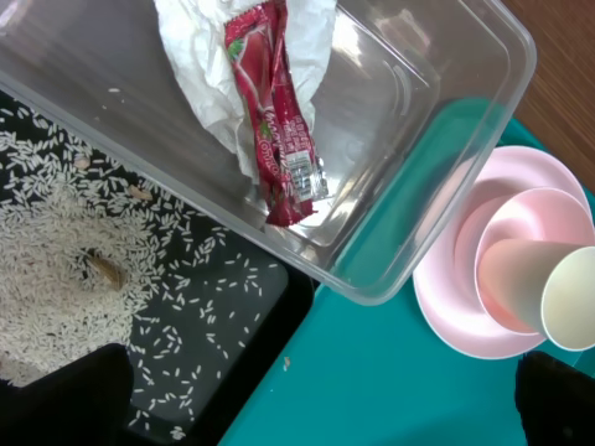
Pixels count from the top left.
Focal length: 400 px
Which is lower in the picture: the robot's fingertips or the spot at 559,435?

the spot at 559,435

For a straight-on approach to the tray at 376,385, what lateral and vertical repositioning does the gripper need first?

right by 43 millimetres and down by 207 millimetres

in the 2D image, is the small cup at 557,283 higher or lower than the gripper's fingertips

higher

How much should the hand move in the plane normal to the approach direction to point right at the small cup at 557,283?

right by 167 millimetres and down by 94 millimetres

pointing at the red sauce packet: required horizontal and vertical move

left by 42 millimetres and up by 71 millimetres

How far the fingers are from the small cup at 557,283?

257 millimetres

